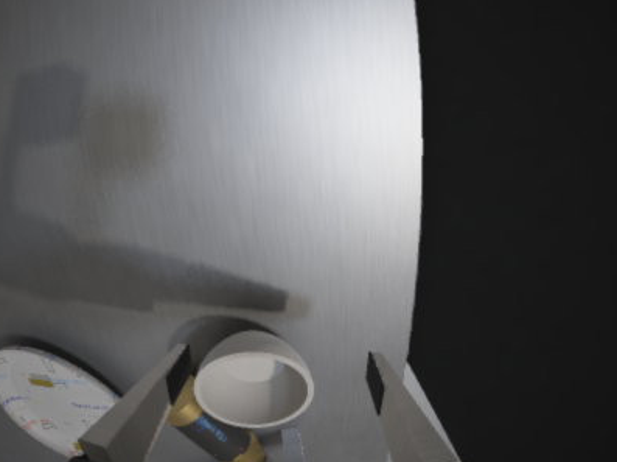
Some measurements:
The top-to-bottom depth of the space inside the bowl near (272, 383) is 3.5 centimeters.
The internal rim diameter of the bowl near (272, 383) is 7.3 centimeters.
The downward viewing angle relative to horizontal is 66°.
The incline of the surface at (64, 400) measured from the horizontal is 0°.
